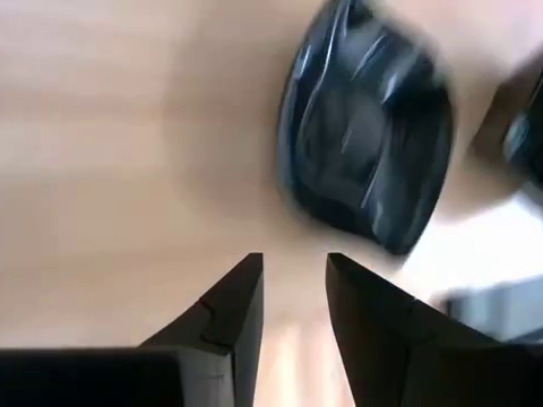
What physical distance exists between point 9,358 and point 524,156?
206 millimetres

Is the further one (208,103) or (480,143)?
(480,143)

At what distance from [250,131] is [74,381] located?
118 millimetres

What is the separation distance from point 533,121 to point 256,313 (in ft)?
0.54

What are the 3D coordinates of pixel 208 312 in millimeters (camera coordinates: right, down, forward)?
(-12, 20, 68)

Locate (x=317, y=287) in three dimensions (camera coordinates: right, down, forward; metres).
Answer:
(0.020, 0.037, 0.163)

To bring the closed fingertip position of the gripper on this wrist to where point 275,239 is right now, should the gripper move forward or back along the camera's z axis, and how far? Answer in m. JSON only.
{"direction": "forward", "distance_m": 0.044}

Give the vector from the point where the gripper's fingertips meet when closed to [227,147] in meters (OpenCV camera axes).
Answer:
(-0.024, -0.040, 0.030)

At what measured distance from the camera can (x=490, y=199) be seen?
0.664ft

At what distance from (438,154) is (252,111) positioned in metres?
0.08

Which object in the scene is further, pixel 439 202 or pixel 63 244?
pixel 439 202

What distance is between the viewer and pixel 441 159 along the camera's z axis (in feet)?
0.52

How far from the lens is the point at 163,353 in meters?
0.03

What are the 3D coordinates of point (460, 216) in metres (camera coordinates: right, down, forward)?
(0.100, 0.007, 0.195)

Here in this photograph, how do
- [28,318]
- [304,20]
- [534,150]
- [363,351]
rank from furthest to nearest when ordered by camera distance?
[534,150] > [304,20] > [28,318] > [363,351]

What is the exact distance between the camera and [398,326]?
0.06 metres

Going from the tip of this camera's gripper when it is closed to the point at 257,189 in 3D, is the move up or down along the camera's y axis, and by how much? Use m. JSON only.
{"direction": "up", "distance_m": 0.025}

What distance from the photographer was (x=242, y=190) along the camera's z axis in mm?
145

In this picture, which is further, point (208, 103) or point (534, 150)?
point (534, 150)

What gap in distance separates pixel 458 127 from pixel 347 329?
14.4cm

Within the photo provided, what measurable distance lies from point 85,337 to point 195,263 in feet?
0.15

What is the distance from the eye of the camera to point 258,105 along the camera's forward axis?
143 mm

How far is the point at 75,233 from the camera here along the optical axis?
0.12 meters

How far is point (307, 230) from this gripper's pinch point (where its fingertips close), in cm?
5.1

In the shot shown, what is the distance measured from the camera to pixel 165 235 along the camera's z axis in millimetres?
135

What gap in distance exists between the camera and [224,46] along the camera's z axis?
134mm

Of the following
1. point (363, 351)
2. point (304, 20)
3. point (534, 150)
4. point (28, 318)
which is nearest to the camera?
point (363, 351)
